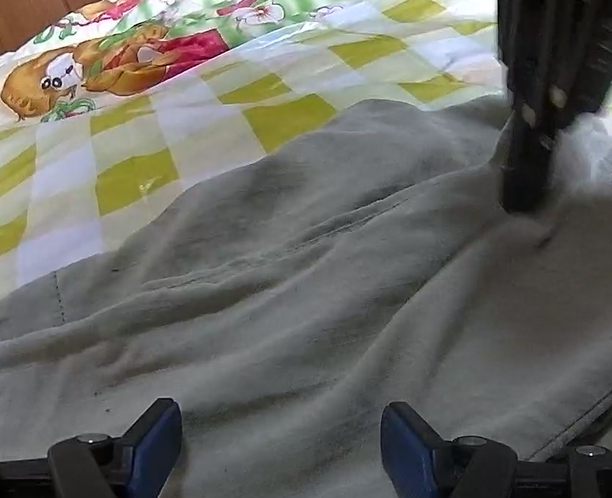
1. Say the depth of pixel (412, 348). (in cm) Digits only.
16.3
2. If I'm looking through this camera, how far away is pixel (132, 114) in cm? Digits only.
41.2
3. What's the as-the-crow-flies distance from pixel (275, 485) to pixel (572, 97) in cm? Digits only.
14.7
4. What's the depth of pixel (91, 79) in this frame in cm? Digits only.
64.5
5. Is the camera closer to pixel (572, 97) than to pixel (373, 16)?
yes
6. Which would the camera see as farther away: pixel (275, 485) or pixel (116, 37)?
pixel (116, 37)
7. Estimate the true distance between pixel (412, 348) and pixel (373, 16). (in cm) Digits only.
50.8
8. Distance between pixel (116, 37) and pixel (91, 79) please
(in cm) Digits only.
11.3
